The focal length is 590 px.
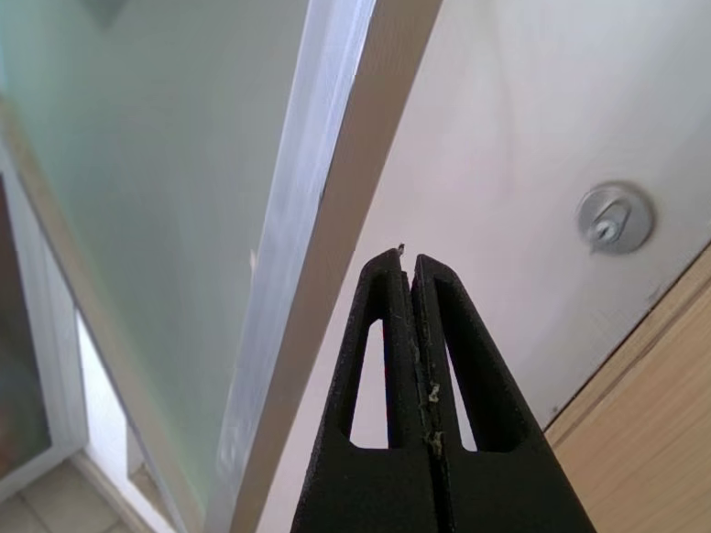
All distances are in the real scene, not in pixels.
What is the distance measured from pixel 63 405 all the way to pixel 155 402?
0.78 m

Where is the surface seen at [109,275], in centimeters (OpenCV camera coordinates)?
(-19.6, 0.7, 47.2)

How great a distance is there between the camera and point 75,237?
0.52 metres

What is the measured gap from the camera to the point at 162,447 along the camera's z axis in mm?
449

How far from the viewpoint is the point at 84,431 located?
121.8 cm

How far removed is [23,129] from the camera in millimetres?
609

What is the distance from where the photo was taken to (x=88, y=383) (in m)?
1.13

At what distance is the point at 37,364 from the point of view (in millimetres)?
989

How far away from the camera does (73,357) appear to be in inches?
41.12

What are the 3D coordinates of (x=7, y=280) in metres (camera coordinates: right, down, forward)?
(-0.492, 0.021, 0.835)

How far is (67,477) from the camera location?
1.30 m

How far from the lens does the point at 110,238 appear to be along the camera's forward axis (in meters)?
0.45

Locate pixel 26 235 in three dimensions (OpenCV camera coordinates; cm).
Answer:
(-45.1, -4.1, 81.2)
